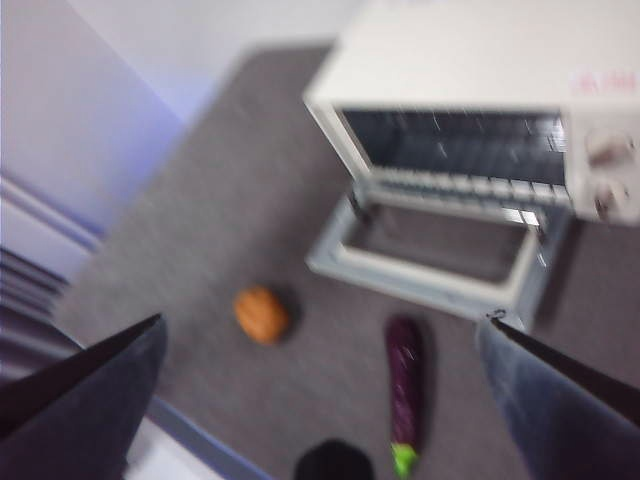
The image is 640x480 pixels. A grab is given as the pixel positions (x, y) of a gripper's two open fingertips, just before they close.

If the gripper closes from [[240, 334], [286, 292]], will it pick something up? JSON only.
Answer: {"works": true}

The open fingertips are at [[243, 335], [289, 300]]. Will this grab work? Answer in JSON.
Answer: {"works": true}

